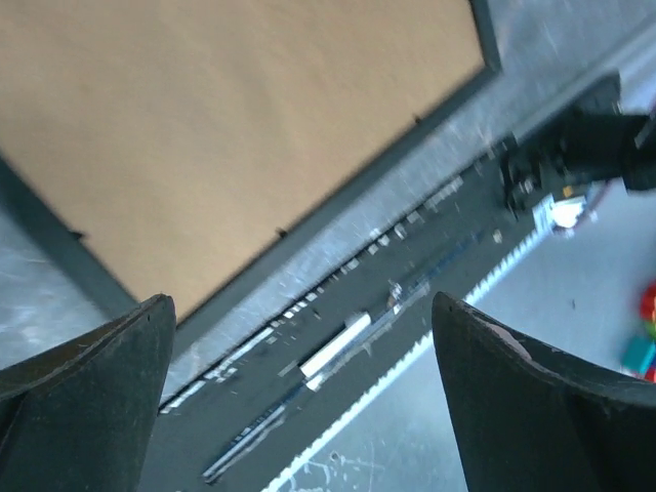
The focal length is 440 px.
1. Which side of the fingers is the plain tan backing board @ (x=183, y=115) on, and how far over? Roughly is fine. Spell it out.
sixty-four millimetres to the left
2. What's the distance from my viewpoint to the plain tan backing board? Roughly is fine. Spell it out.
two hundred thirty-eight millimetres
